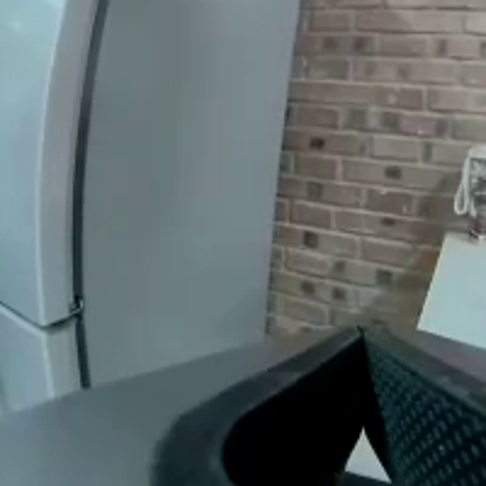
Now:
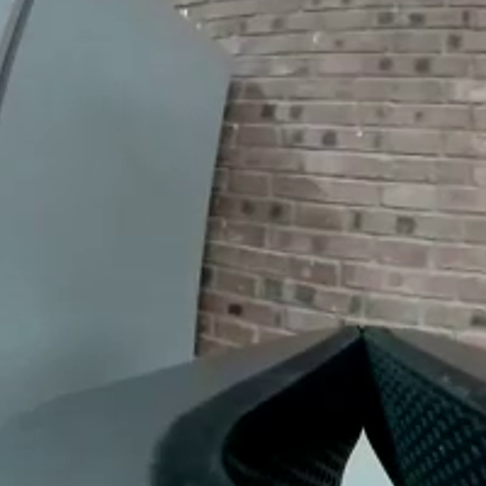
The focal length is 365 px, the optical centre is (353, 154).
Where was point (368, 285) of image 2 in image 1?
[453, 107]
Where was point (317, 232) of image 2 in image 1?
[402, 60]
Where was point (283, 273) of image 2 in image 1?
[367, 102]
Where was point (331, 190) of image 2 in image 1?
[415, 21]
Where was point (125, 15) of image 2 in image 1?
out of view
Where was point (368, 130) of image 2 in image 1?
out of view
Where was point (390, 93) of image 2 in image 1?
out of view
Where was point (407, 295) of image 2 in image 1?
out of view
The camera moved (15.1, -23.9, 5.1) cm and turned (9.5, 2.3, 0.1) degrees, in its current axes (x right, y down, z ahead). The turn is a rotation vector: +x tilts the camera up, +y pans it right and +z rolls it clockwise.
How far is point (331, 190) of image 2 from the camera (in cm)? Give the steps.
Same point in image 1: (415, 21)
Lens distortion: too large to triangulate
Estimated depth ≈ 76.9 cm
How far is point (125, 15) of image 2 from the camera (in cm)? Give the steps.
Same point in image 1: out of view, so can't triangulate
Estimated depth ≈ 49.2 cm
